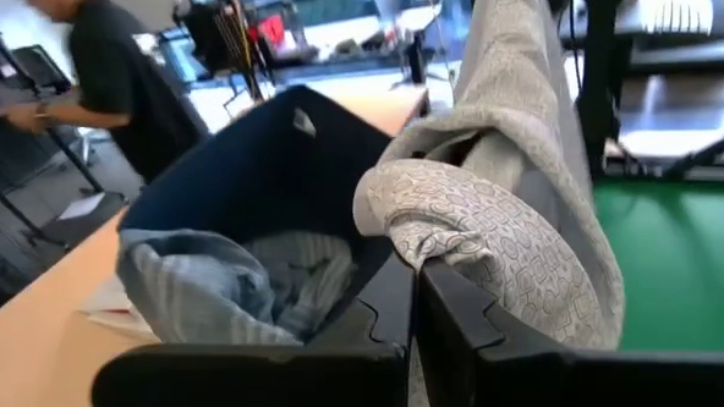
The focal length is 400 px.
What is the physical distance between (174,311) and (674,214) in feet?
2.553

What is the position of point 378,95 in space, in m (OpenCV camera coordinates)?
(0.056, -0.365, 1.342)

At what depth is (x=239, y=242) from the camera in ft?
2.204

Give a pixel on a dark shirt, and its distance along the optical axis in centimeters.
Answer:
(113,71), 120.8 centimeters

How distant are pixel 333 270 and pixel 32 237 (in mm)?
2776

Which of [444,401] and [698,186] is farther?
[698,186]

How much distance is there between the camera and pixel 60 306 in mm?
864

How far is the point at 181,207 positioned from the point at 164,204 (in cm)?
3.4

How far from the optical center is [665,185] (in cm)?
72.1

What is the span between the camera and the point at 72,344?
762 millimetres

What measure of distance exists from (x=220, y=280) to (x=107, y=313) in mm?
547

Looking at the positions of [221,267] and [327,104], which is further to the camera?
[327,104]

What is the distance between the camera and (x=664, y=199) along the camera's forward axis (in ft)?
2.284

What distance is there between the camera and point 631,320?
21.41 inches

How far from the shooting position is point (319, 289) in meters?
0.618

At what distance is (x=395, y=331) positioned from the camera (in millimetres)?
64

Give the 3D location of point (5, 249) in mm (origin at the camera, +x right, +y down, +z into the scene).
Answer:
(-2035, 265, 2264)

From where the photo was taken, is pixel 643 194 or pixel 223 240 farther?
pixel 643 194
